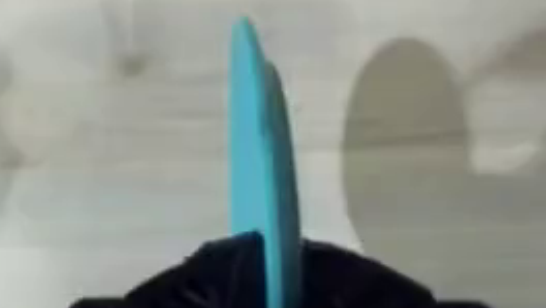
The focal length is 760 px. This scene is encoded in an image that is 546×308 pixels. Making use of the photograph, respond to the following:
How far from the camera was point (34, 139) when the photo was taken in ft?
1.430

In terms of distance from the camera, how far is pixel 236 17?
0.399 meters

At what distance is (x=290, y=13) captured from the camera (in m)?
0.392

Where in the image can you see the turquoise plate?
(263,172)

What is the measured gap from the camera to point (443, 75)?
1.225ft

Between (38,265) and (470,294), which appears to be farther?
(38,265)

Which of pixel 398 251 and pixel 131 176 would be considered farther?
pixel 131 176

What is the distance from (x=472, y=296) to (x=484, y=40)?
12.7cm

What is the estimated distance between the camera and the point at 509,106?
1.200ft

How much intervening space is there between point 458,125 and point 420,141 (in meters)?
0.020

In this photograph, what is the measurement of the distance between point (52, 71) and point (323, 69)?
15.6cm

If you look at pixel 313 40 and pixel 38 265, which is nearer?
pixel 313 40

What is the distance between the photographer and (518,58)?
1.193ft

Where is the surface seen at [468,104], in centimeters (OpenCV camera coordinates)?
(9.5, -2.4, 37.1)

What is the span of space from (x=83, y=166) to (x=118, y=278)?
6.6cm

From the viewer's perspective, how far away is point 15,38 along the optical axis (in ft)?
1.428

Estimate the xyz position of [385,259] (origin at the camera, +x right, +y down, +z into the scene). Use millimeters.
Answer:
(58, 54, 386)

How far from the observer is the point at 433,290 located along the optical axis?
38.0 cm
